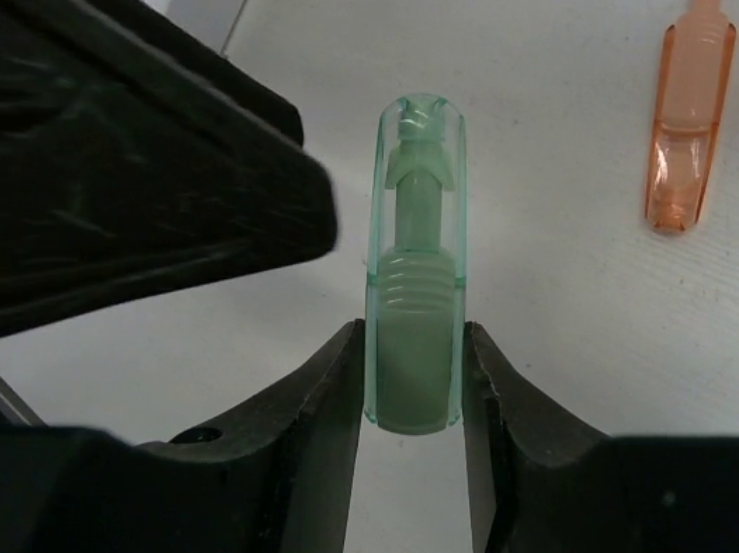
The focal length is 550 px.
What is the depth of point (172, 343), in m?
0.33
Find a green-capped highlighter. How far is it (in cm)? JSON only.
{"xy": [417, 222], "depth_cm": 13.0}
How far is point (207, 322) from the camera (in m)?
0.32
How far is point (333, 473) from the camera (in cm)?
9.9
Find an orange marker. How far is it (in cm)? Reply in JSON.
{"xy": [698, 44], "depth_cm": 21.4}
